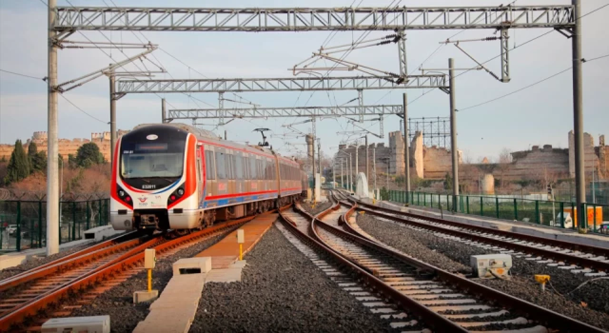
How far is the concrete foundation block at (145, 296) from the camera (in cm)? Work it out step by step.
Endpoints: (132, 296), (158, 295)
Actual size ≈ 38.0 cm
Size in the image = √((158 − 132)² + (296 − 295)²) = 26 px
Focal length ≈ 610 px
Distance from the camera = focal length × actual size ÷ size in the image = 610 × 38.0 ÷ 26 = 891.5 cm
